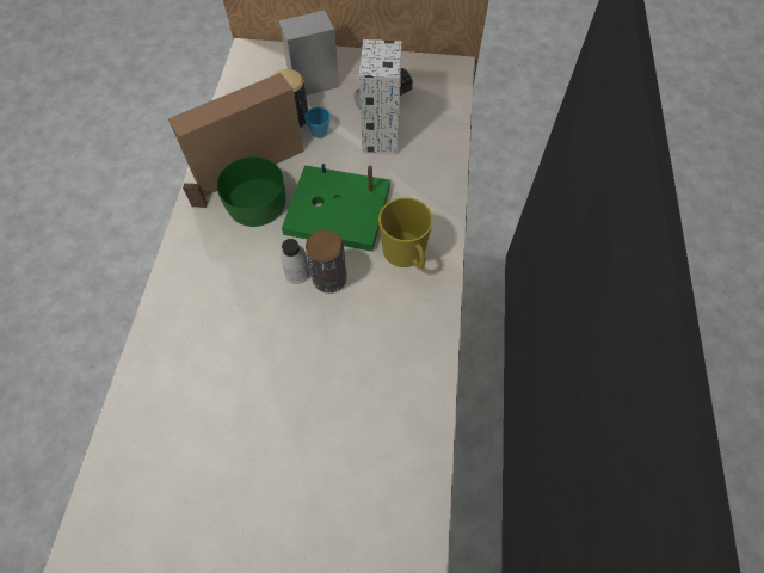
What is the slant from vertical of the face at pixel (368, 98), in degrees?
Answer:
0
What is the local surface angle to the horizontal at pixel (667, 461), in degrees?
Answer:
90
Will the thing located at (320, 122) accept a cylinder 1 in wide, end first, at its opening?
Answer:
Yes.
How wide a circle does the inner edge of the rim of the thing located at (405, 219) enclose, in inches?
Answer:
4
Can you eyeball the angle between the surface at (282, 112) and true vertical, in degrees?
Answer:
0
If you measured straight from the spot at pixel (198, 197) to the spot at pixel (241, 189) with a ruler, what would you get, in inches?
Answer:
4
